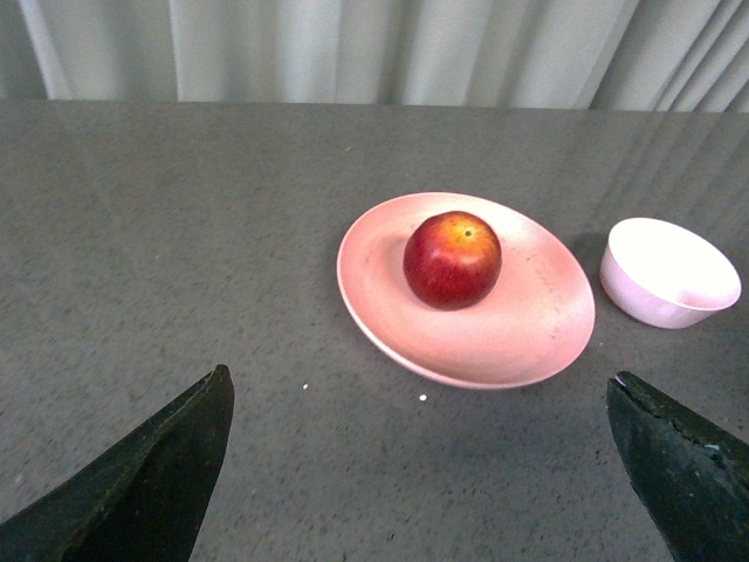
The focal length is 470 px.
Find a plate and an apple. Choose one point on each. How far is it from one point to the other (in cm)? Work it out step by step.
Plate: pixel (527, 333), depth ≈ 38.7 cm
Apple: pixel (453, 252), depth ≈ 35.5 cm
Difference in the image plane ≈ 9.3 cm
Depth difference = 38.7 − 35.5 = 3.2 cm
Straight-line distance = √(difference in the image plane² + depth difference²) = √(9.3² + 3.2²) = 9.8 cm
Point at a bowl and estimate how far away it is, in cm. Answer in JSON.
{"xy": [664, 274], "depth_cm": 46.0}
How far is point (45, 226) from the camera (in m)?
0.413
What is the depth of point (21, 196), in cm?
43.6
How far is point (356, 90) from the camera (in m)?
0.643
